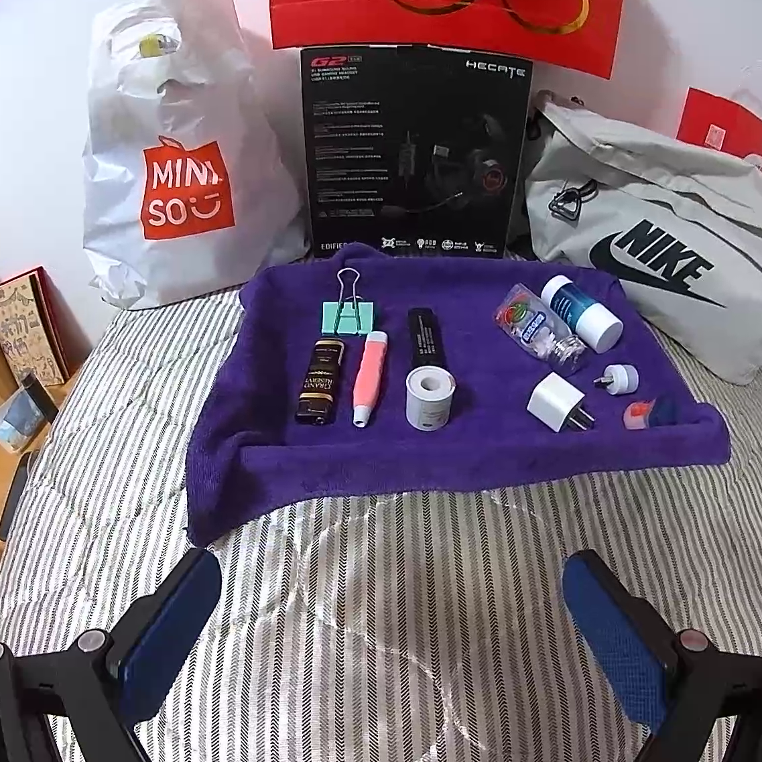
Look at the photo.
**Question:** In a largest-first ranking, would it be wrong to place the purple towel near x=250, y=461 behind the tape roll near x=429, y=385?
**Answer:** yes

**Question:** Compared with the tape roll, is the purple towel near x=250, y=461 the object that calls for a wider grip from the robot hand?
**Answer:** yes

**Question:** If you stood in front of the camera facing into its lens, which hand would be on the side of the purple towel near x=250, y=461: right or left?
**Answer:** right

